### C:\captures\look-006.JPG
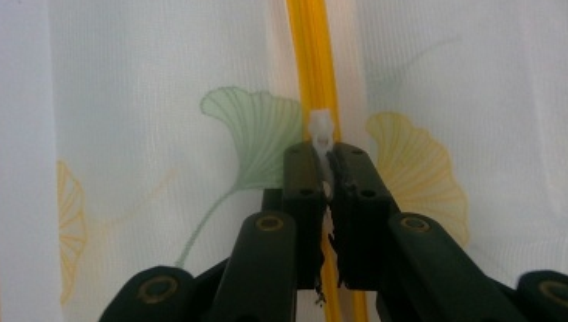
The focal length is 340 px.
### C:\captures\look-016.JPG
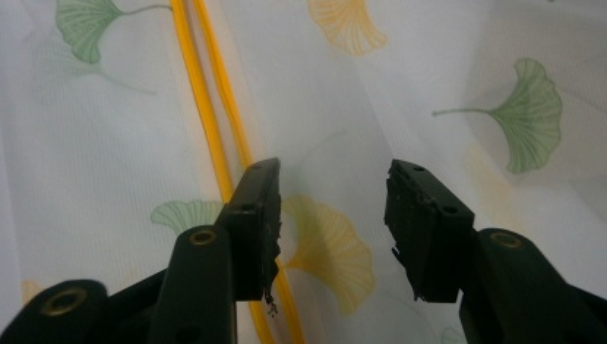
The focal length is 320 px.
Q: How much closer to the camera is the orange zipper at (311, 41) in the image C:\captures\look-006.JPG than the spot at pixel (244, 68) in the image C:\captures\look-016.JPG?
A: 5.5 cm
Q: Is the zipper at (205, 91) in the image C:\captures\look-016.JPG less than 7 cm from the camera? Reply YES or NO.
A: NO
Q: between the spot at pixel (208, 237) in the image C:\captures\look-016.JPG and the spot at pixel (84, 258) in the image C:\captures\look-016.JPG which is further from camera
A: The spot at pixel (84, 258) in the image C:\captures\look-016.JPG
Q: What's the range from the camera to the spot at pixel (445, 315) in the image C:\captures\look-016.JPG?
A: 13.8 cm
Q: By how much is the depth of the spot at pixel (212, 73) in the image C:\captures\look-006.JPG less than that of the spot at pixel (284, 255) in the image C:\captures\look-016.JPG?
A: 2.4 cm
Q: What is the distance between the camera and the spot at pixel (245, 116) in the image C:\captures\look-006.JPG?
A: 10.8 cm
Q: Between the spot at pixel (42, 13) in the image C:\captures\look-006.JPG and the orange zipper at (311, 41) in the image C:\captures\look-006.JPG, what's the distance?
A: 9.6 cm
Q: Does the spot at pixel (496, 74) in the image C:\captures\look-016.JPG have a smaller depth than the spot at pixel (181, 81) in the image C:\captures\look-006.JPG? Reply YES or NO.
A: NO
